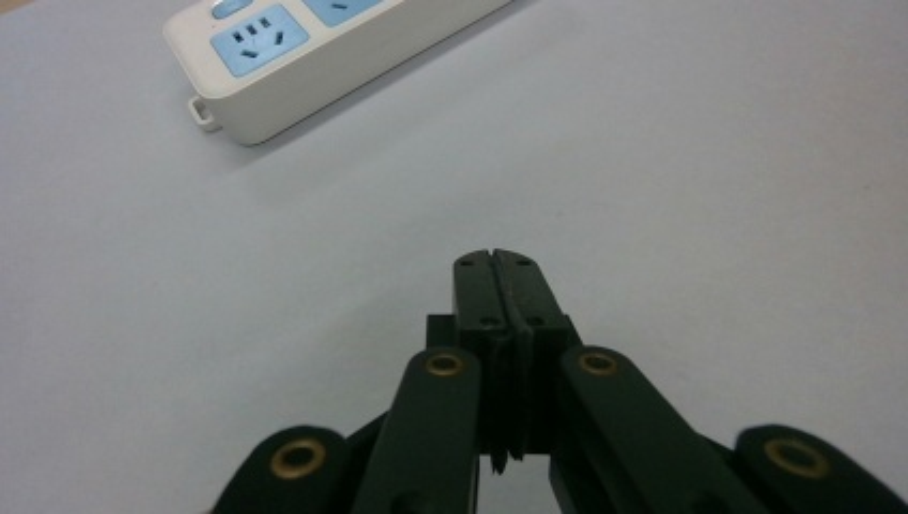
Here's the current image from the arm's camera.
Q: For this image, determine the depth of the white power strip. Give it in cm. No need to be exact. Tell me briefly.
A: Somewhere near 18cm.
